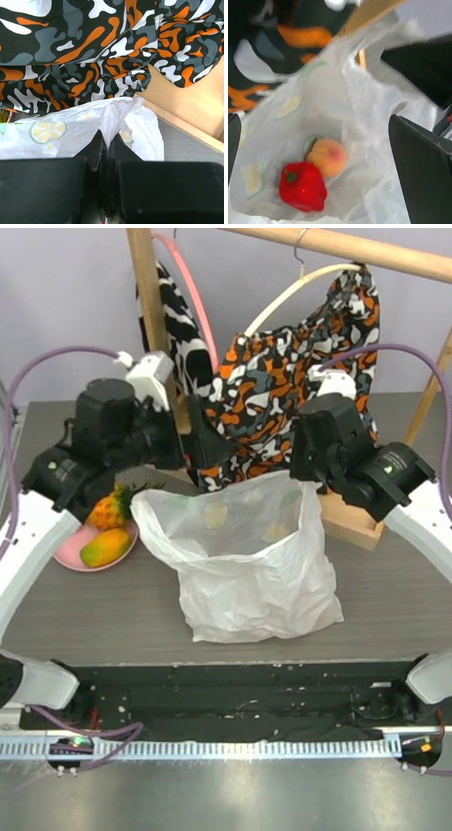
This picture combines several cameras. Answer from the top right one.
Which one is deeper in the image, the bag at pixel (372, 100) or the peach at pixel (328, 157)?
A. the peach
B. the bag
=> A. the peach
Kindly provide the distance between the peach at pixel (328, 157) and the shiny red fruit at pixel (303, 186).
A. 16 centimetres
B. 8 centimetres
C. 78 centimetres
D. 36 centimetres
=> B. 8 centimetres
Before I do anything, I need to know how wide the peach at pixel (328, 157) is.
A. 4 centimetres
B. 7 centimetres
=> B. 7 centimetres
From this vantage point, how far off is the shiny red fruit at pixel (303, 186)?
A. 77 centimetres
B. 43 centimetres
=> B. 43 centimetres
